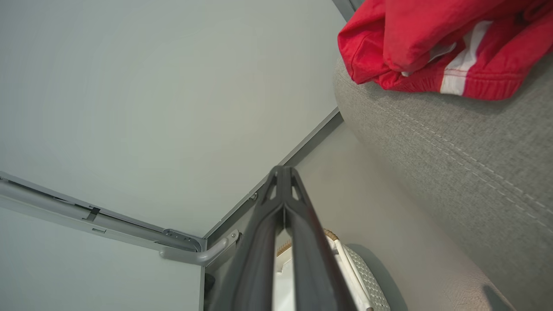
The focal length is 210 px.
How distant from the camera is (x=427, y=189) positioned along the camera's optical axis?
20.1 centimetres

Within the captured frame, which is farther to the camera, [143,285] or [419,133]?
[143,285]

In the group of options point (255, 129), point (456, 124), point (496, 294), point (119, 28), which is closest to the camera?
point (456, 124)

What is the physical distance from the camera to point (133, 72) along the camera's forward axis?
1.653 ft

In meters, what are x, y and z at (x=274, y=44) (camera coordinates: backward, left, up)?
(-0.544, 0.006, 0.285)

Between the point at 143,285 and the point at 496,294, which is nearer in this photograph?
the point at 496,294

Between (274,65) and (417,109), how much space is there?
1.479ft

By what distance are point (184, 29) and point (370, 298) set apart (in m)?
0.64

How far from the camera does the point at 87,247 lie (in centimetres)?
57.0

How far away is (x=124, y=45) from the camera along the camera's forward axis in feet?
1.53

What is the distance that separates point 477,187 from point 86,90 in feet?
2.37

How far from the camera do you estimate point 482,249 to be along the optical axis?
16.4 cm

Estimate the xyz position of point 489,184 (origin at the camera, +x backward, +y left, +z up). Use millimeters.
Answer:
(-139, -146, -20)

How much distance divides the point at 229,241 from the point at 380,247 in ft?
1.69

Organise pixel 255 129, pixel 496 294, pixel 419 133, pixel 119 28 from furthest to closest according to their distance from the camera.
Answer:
1. pixel 255 129
2. pixel 119 28
3. pixel 496 294
4. pixel 419 133

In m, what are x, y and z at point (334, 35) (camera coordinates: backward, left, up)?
(-0.561, -0.156, 0.320)

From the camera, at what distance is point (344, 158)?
2.147 ft

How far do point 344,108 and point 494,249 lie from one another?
0.24 meters

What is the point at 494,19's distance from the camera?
0.411 ft

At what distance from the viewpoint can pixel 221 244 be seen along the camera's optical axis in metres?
0.76

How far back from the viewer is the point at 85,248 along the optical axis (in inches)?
22.30

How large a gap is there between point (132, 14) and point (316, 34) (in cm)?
43.1
